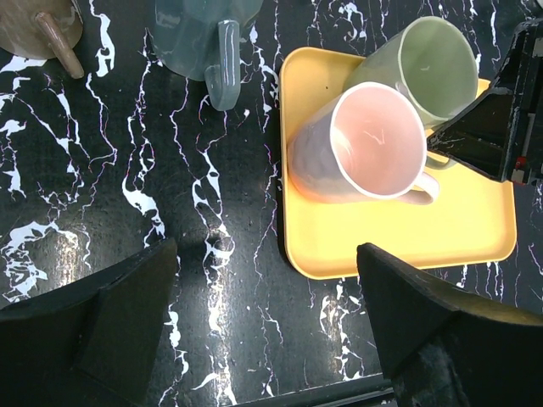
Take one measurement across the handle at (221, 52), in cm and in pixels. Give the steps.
True size ≈ 6.6 cm
Edge pixels: (221, 21), (223, 110)
Size in the image = √((223 − 221)² + (110 − 21)²) = 89 px
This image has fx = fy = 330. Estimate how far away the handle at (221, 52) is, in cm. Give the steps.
Depth = focal length × true size / size in the image = 330 × 6.6 / 89 = 24.5 cm
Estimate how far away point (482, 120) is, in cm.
24.2
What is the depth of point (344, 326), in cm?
32.3
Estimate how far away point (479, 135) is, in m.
0.248
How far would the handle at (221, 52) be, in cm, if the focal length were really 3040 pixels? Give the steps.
Depth = focal length × true size / size in the image = 3040 × 6.6 / 89 = 225.4 cm
